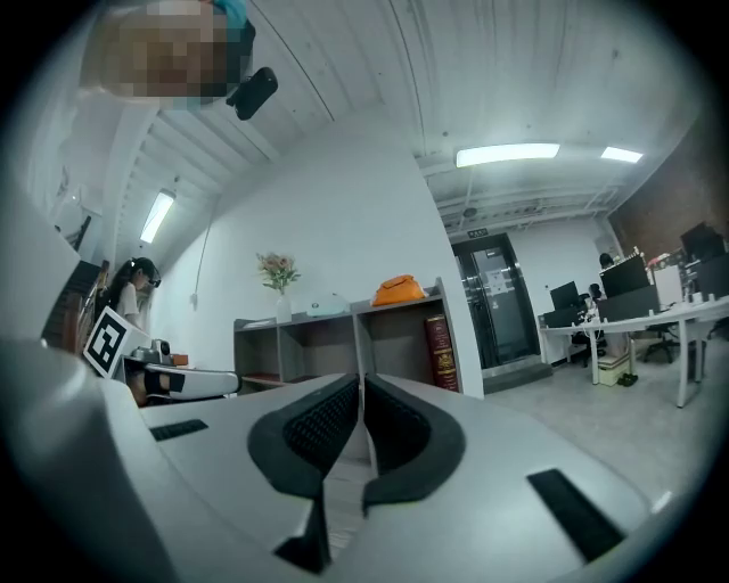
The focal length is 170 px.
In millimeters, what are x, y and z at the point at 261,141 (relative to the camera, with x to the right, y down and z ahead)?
(-896, -1277, 1073)

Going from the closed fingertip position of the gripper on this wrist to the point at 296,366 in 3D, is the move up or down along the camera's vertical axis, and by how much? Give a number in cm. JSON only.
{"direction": "down", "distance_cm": 25.3}

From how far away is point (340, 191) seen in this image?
83.4 centimetres

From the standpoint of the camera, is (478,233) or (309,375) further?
(478,233)

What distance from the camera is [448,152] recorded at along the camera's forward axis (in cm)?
148.9

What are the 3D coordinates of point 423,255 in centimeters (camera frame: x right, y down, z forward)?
(21.3, -12.5, 61.1)

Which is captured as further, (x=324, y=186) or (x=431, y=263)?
(x=324, y=186)

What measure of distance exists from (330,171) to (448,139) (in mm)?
1425

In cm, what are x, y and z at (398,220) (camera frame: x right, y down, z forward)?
(13.6, -28.8, 67.9)

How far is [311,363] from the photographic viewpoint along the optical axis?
663 mm

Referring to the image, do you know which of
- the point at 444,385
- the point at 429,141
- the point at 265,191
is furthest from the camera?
the point at 429,141

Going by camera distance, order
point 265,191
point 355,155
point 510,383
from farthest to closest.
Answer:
point 510,383
point 265,191
point 355,155

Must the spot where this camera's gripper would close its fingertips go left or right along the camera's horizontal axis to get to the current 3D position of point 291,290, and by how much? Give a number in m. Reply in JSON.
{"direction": "left", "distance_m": 0.348}

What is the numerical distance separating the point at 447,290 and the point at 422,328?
0.504ft

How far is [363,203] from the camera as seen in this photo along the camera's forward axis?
0.761m

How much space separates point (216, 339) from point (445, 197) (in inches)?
114.72

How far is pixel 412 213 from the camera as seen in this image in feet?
2.179

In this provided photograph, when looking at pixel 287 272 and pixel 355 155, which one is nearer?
pixel 287 272

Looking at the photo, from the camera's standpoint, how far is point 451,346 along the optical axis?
38.0cm

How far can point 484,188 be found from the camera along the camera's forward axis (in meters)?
1.941

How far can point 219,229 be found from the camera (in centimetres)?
131.6

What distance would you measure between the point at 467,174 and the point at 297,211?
6.714 feet

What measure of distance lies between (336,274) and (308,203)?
1.690 feet

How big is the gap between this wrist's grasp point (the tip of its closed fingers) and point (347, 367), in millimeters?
562

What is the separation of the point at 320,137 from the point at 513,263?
362.6 cm

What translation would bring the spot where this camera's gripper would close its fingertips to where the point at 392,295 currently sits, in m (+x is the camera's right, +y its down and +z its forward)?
(0.086, -0.035, 0.393)

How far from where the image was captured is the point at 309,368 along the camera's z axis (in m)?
0.662
